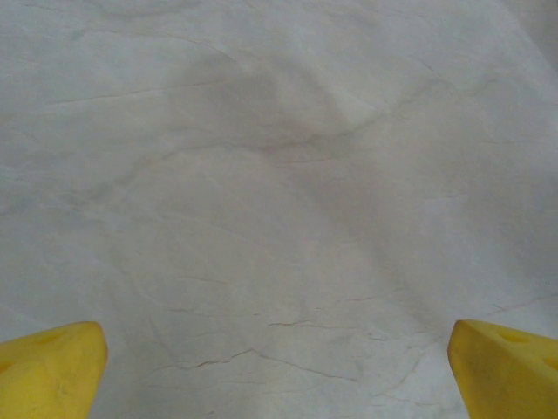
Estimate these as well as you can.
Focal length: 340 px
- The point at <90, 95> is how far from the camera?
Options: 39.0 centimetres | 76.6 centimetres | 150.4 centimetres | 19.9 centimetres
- 19.9 centimetres
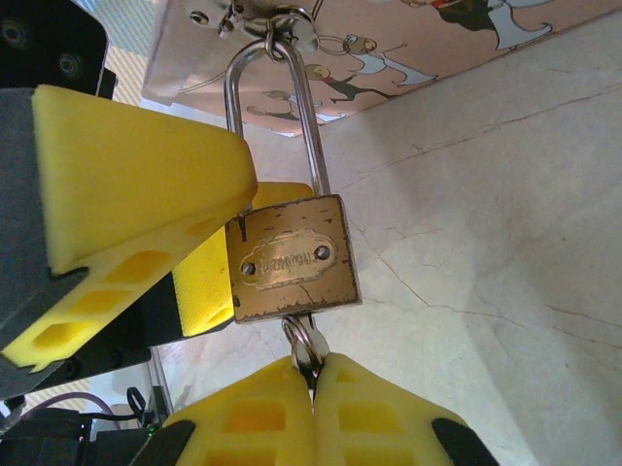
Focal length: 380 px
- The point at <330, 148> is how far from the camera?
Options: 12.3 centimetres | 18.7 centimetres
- 18.7 centimetres
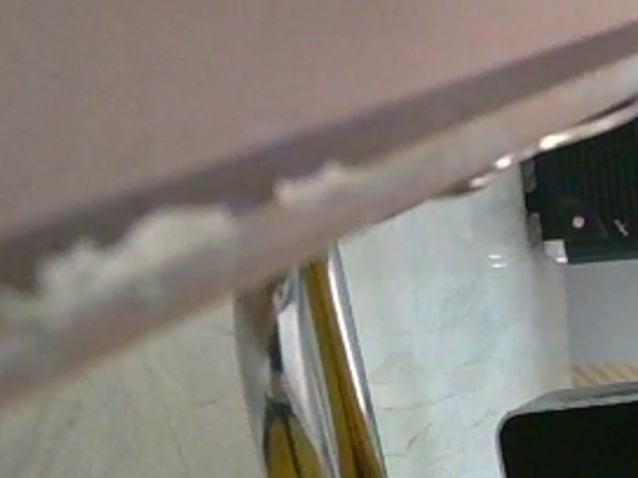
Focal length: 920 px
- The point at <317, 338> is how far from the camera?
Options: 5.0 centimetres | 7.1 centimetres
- 7.1 centimetres
